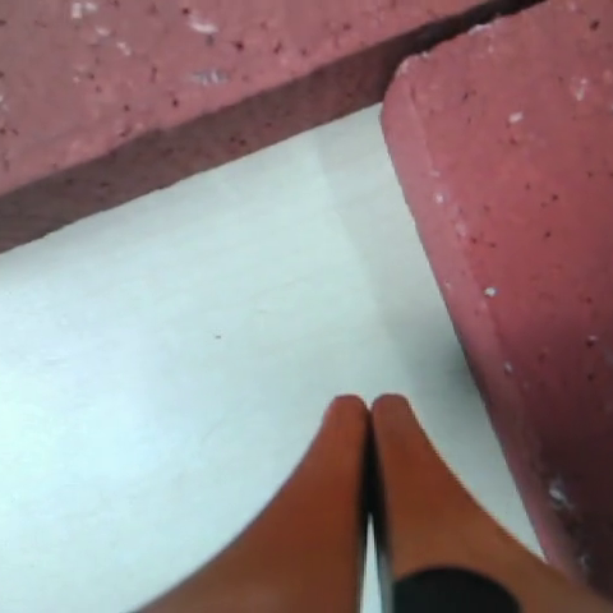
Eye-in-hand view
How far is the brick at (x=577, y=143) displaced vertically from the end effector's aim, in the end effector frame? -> 56 mm up.
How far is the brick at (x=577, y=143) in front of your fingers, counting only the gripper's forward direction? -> 7 mm.
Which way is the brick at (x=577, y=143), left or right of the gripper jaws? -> Right.
